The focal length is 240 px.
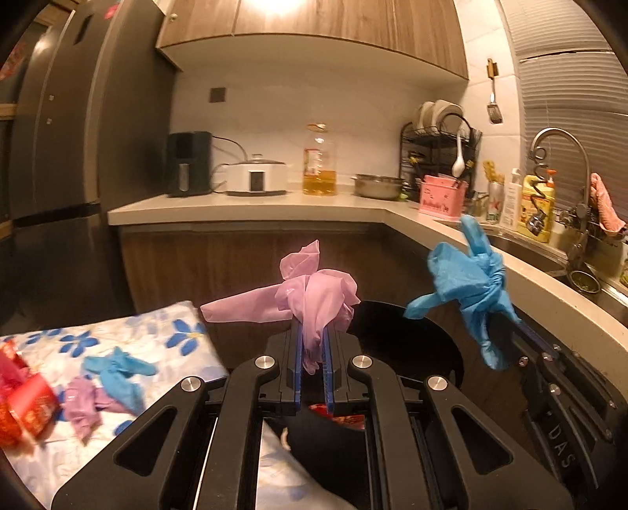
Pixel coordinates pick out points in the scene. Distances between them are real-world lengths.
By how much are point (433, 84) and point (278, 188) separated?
3.621ft

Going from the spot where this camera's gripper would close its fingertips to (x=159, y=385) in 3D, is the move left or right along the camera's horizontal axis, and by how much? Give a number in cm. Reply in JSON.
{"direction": "left", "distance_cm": 20.5}

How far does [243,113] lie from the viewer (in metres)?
1.068

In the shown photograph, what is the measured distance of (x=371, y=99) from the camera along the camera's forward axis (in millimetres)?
1123

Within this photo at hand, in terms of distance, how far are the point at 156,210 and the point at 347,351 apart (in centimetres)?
78.9

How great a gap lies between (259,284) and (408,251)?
1.607 ft

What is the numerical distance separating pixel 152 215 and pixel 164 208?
0.053 m

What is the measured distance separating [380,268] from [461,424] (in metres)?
0.817

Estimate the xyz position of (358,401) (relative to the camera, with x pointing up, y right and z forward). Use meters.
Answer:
(-0.045, 0.014, 0.065)

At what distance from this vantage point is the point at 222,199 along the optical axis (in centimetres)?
82.2

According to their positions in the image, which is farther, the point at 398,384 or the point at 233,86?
the point at 233,86

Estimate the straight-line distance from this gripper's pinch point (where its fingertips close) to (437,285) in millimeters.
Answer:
78

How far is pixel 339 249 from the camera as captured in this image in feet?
2.644

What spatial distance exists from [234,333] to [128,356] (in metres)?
0.632

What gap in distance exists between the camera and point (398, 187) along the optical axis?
1.070 metres

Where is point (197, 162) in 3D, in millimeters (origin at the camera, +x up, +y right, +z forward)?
(413, -506, 923)

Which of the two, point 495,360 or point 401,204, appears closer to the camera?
point 495,360

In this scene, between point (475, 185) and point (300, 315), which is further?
point (475, 185)

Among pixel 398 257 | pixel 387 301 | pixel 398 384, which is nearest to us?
pixel 398 384

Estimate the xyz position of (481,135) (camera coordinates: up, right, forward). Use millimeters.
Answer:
(575, 801, 834)

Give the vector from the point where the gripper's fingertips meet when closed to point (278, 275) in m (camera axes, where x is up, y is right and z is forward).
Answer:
(-0.027, -0.113, 0.673)

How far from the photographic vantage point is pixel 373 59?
86.2 cm

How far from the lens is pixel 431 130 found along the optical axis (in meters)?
0.918

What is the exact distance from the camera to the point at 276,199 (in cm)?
82.0

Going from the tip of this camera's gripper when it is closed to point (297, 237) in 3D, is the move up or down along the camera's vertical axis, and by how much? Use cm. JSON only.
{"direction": "up", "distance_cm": 9.5}

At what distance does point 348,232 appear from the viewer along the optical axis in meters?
0.791

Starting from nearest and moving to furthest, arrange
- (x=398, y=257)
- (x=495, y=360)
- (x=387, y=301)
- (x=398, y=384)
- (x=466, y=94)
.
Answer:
(x=398, y=384), (x=495, y=360), (x=398, y=257), (x=387, y=301), (x=466, y=94)
